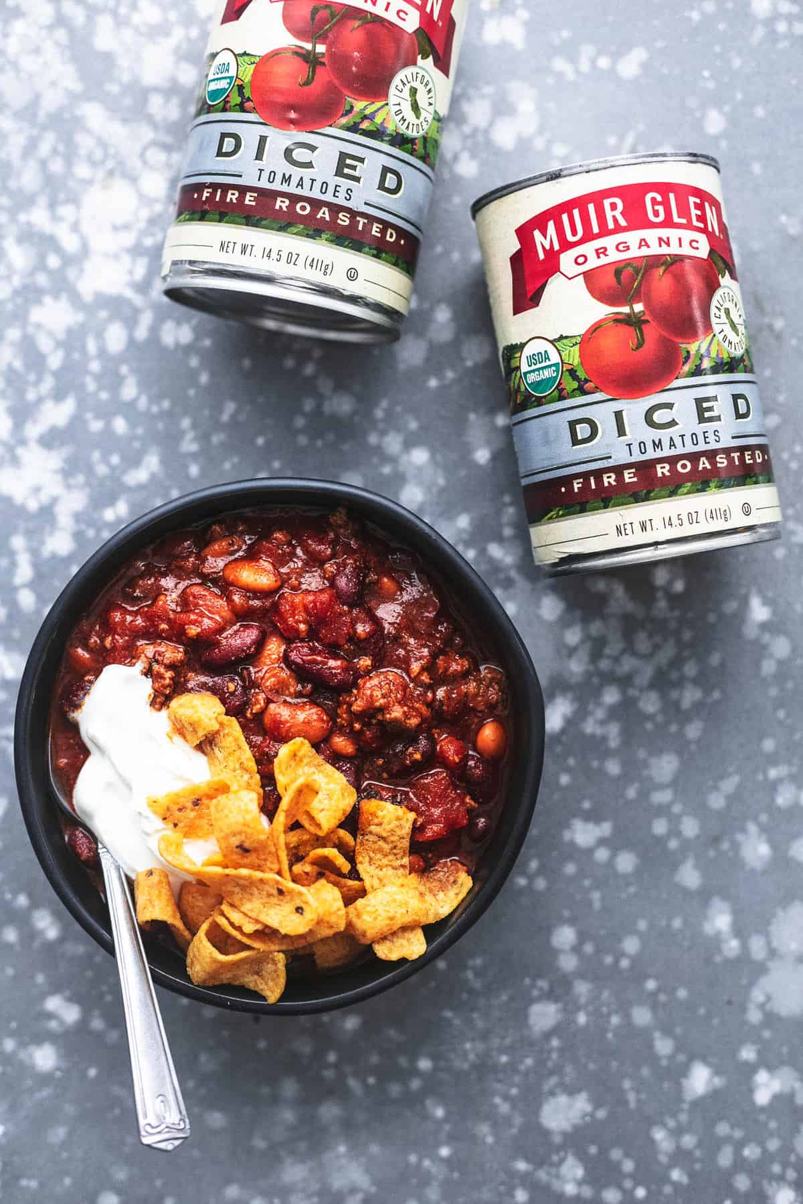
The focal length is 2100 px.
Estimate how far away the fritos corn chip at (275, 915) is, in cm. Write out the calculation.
Endpoints: (220, 911), (345, 910)
True span ≈ 3.5 cm
Apparent span = √((345 - 220)² + (911 - 910)²) = 125 px
Distance from the camera = focal length · true span / apparent span = 2100 · 3.5 / 125 = 58.8 cm
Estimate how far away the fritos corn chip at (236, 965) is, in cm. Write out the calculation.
Endpoints: (190, 943), (283, 991)
True span ≈ 3.0 cm
Apparent span = √((283 - 190)² + (991 - 943)²) = 105 px
Distance from the camera = focal length · true span / apparent span = 2100 · 3.0 / 105 = 60.0 cm
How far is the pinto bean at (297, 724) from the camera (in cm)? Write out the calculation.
Endpoints: (262, 719), (331, 723)
True span ≈ 2.0 cm
Apparent span = √((331 - 262)² + (723 - 719)²) = 69 px
Distance from the camera = focal length · true span / apparent span = 2100 · 2.0 / 69 = 60.9 cm
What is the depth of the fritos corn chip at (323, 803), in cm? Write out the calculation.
Endpoints: (276, 756), (344, 819)
True span ≈ 2.6 cm
Apparent span = √((344 - 276)² + (819 - 756)²) = 93 px
Distance from the camera = focal length · true span / apparent span = 2100 · 2.6 / 93 = 58.7 cm
